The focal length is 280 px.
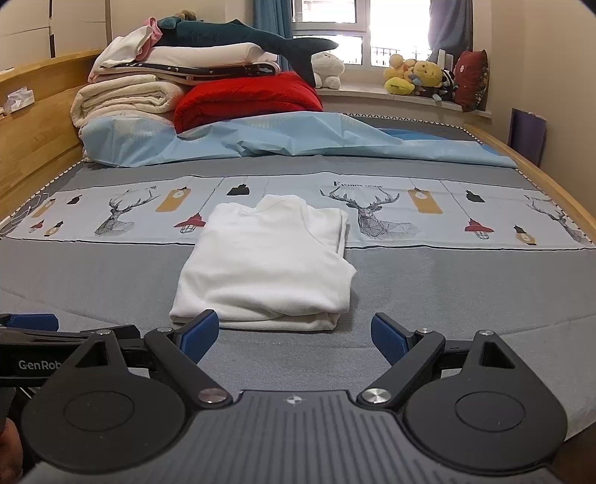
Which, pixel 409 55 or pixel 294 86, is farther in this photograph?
pixel 409 55

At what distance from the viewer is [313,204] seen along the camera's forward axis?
59.7 centimetres

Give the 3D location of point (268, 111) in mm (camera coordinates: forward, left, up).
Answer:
(888, 97, 486)

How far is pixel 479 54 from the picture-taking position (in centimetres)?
96.2

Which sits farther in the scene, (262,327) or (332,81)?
(332,81)

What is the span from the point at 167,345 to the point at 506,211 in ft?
2.539

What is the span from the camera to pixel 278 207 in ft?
1.642

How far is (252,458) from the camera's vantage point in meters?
0.039

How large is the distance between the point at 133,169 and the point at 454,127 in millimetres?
1569

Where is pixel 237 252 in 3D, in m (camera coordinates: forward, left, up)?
(0.406, 0.087, -0.003)

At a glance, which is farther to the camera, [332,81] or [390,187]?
[332,81]

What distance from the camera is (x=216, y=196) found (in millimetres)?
658

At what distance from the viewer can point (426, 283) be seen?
1.293 ft

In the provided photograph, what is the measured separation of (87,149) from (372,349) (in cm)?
126.2

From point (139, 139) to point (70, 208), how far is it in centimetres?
38.8

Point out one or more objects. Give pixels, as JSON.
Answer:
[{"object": "window", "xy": [328, 31]}]

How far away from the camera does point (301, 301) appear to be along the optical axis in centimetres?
33.4

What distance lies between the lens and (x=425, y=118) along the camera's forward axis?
128.0cm
